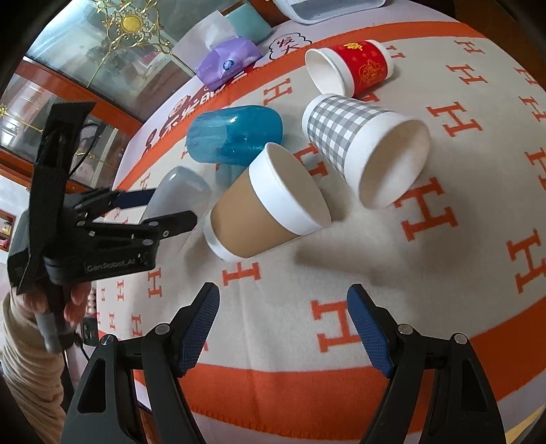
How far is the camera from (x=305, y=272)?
174 mm

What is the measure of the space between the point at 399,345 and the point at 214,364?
0.206 m

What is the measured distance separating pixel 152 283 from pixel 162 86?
0.725 m

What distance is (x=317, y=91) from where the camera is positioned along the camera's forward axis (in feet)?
0.731

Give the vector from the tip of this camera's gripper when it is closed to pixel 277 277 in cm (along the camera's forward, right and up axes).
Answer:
(5.6, -0.5, -0.1)

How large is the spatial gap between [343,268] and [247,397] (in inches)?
6.42

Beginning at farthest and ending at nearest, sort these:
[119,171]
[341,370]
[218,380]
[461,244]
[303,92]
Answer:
[119,171] → [303,92] → [218,380] → [341,370] → [461,244]

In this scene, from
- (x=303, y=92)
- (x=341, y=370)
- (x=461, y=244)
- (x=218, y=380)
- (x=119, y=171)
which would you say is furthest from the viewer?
(x=119, y=171)

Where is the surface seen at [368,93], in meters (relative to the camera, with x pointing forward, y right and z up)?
(0.187, 0.099, 0.163)

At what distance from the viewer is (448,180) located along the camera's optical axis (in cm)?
13.1

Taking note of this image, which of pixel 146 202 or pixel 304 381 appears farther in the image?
pixel 146 202

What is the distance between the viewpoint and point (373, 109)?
0.108m

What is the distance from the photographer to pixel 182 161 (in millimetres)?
328

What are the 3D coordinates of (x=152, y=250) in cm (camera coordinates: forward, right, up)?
(11.9, -8.5, -1.0)

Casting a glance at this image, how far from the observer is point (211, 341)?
20.2 cm

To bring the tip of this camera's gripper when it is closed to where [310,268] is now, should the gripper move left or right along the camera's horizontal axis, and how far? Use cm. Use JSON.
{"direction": "right", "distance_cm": 2.3}

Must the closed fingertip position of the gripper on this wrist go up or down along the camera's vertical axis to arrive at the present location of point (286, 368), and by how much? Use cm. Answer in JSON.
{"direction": "down", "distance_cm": 8.1}

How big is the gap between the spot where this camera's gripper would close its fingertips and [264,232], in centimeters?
4.3

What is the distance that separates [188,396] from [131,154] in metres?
0.746

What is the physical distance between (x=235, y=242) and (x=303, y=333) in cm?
9.3

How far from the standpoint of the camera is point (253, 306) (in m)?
0.190

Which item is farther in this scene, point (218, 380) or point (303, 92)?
point (303, 92)

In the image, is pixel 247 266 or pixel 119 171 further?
pixel 119 171

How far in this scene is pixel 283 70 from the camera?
0.273m

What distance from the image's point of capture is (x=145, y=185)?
39.1 cm

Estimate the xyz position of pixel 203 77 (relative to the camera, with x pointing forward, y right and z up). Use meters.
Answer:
(0.325, -0.165, 0.329)

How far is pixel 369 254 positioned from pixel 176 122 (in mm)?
515
